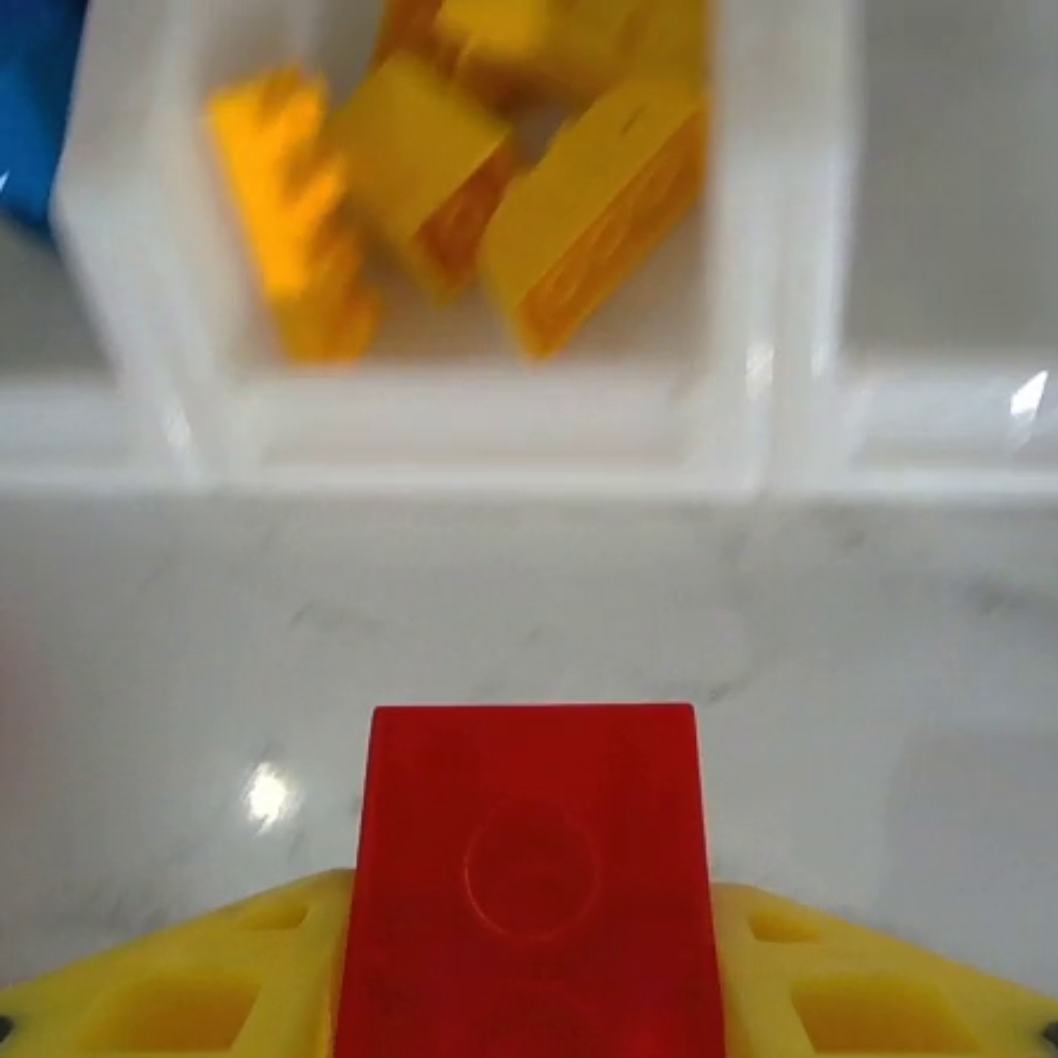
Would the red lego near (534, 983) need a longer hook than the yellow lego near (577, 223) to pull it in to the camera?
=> no
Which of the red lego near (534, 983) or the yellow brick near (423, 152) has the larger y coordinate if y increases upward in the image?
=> the yellow brick
